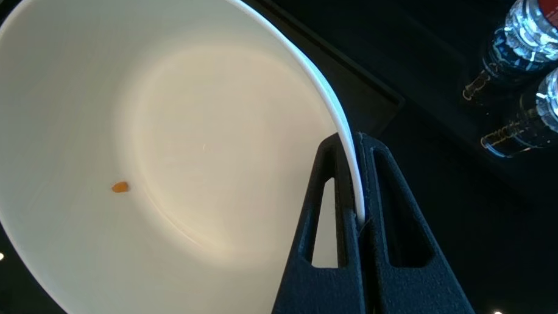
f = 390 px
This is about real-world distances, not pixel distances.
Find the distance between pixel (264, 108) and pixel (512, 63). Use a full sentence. Measured point to point, pixel (264, 108) and pixel (512, 63) are 283 millimetres apart.
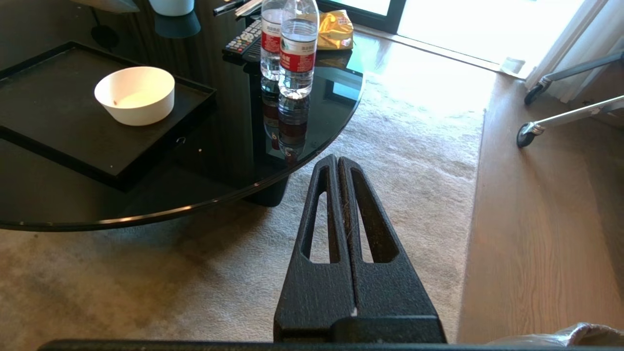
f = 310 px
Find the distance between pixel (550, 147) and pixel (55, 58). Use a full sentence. Measured point to point, pixel (550, 147) and pixel (55, 58) are 1690 millimetres apart.
